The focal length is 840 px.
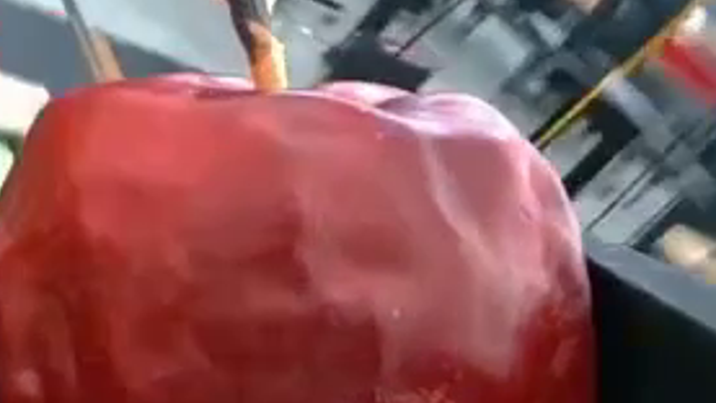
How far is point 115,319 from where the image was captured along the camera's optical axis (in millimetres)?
72

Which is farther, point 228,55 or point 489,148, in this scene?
point 228,55

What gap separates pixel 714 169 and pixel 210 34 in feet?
6.81

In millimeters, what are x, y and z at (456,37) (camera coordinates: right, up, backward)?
(524, 906, -4689)

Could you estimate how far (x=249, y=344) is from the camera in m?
0.07

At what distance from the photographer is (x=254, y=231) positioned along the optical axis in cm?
7.3

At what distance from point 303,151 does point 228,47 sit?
3.76 metres

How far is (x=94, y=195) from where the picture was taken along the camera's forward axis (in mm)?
74

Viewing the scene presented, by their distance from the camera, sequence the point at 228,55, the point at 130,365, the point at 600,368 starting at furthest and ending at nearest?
1. the point at 228,55
2. the point at 600,368
3. the point at 130,365

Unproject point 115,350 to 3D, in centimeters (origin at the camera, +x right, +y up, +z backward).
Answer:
(-2.1, -1.3, -7.2)

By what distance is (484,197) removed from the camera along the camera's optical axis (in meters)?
0.08

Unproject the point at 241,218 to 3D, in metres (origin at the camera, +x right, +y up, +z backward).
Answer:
(-0.010, -0.001, -0.073)

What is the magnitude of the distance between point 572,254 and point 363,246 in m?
0.03

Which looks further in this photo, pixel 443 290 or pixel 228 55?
pixel 228 55

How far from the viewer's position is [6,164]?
0.64 metres

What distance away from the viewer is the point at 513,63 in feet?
15.27

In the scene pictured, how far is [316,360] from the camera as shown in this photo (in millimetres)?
73

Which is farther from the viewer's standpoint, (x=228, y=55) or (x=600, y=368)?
(x=228, y=55)

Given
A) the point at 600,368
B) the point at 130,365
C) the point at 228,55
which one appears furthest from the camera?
the point at 228,55

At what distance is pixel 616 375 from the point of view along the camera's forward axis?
9.9 centimetres

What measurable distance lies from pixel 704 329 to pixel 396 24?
4.68 meters
